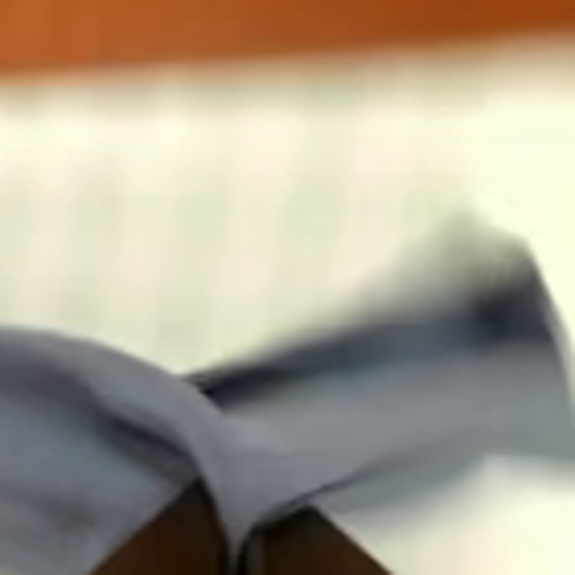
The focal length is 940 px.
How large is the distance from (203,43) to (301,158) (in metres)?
0.099

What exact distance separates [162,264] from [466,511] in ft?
0.836

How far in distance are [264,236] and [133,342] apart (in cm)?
11.4

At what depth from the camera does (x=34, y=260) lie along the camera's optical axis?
0.670 meters

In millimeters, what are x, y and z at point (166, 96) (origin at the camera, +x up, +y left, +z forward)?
(136, 86, 669)

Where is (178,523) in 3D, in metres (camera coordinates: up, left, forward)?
(-0.040, 0.019, 0.159)

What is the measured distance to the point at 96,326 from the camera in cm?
64.0

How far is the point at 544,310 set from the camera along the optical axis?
1.803 ft

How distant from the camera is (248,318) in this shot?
2.001 feet

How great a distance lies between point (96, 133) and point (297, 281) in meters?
0.196

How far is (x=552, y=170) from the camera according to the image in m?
0.571

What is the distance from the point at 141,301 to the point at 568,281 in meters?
0.274

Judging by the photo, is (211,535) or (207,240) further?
(207,240)

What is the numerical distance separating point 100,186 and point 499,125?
275 millimetres

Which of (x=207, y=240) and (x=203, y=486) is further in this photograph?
(x=207, y=240)

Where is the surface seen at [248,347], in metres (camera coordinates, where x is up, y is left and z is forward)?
(-0.038, 0.025, 0.604)

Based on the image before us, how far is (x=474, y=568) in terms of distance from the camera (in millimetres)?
536

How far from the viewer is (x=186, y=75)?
0.655 metres

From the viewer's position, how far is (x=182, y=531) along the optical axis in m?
0.155

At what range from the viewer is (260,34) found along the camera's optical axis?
60.5cm
